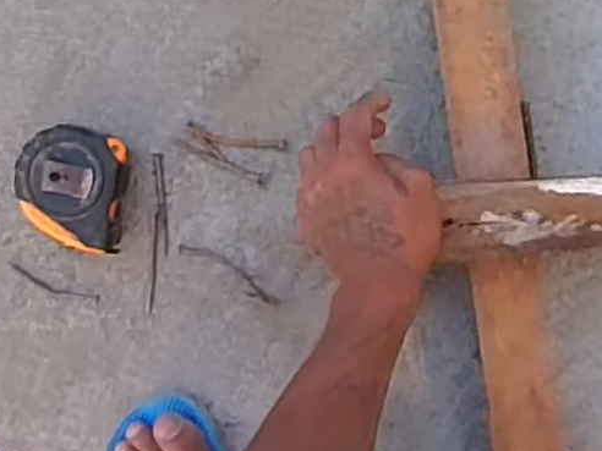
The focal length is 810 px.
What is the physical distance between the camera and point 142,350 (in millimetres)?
628

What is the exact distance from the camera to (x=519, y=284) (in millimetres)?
567

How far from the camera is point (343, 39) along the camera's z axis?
59.8 cm

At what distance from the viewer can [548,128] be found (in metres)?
0.596

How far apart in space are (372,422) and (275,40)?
0.946 ft

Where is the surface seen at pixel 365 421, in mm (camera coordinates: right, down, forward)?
(31, 98, 439)

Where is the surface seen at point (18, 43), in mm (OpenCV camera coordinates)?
(-218, -140, 599)

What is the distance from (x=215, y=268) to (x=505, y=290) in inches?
8.09

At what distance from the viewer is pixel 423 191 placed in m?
0.500

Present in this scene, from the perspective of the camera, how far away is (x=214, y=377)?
0.629m

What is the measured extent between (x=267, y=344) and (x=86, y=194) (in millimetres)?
175

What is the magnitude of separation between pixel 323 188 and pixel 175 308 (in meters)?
0.174

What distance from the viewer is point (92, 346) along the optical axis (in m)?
0.627

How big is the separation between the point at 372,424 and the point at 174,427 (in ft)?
0.695

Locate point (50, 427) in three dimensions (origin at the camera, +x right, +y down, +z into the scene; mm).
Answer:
(-194, 154, 635)

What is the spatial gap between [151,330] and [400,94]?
0.259 meters

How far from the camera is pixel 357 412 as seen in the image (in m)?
0.436

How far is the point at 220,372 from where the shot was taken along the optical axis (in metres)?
0.628
